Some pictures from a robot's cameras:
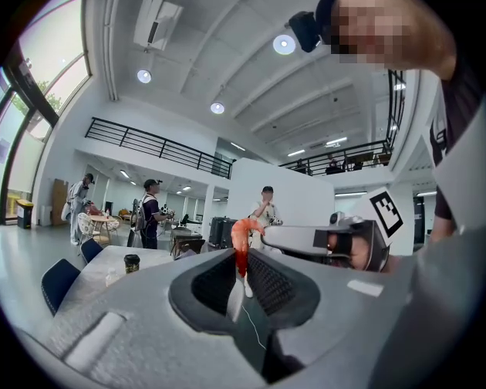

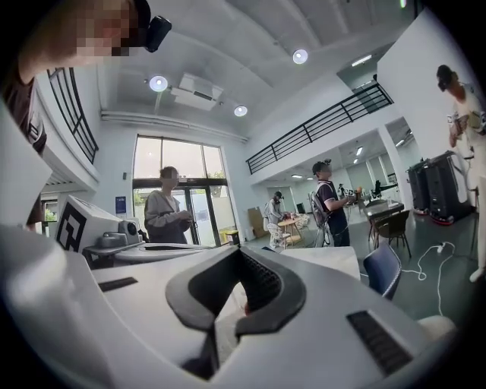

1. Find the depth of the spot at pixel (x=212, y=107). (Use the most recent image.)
Around 13.9 ft.
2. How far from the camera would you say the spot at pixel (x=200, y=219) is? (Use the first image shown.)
Roughly 30.4 ft from the viewpoint.
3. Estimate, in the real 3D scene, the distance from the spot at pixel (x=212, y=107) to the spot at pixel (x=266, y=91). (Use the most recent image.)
Roughly 8.0 ft in a straight line.
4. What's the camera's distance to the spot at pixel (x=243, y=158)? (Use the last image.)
Estimated at 18.6 ft.
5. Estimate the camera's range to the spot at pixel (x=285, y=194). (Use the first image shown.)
That's 9.7 ft.
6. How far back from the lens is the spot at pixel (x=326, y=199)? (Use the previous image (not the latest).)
7.2 ft or so.
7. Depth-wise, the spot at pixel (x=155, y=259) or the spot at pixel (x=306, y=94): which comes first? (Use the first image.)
The spot at pixel (x=155, y=259) is nearer.
